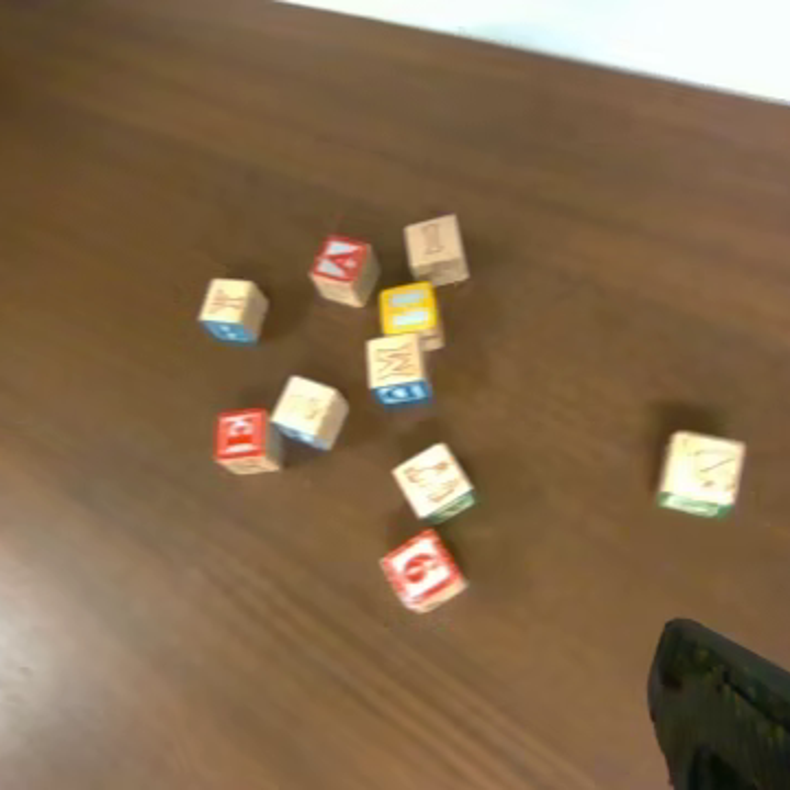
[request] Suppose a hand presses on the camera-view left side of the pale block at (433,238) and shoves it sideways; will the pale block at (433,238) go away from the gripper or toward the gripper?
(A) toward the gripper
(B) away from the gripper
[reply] (B) away from the gripper
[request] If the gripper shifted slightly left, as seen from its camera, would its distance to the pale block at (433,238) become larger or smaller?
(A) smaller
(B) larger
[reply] (B) larger
